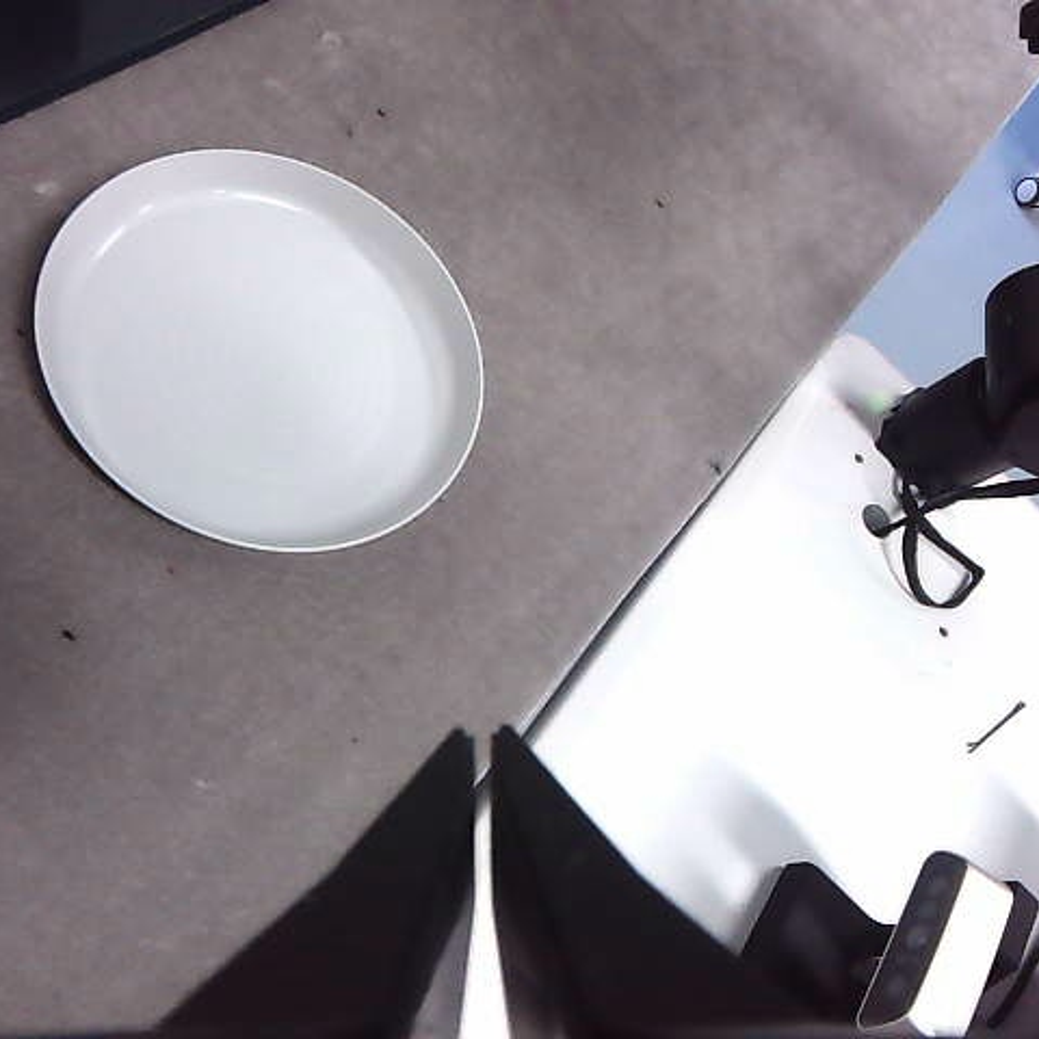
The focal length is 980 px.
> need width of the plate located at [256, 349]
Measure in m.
0.188
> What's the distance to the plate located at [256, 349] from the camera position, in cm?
42.3
